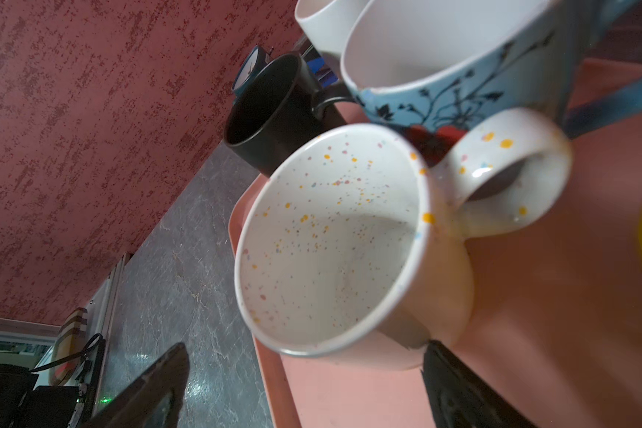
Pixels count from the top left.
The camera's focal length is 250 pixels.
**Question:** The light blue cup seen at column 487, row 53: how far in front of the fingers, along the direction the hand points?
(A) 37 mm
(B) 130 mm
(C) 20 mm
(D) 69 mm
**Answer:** (C)

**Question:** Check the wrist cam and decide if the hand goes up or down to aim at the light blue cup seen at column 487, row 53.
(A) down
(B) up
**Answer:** (B)

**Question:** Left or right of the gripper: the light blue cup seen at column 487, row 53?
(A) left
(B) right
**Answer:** (B)

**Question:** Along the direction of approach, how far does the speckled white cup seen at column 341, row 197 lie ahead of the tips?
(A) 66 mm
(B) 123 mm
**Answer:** (A)

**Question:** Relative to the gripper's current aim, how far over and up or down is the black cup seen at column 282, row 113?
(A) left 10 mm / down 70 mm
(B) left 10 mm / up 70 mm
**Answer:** (B)

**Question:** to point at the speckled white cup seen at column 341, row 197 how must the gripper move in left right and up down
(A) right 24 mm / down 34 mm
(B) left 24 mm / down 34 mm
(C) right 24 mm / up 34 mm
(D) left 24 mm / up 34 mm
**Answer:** (C)

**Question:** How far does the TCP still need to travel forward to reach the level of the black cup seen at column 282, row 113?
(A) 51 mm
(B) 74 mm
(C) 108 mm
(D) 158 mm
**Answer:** (C)

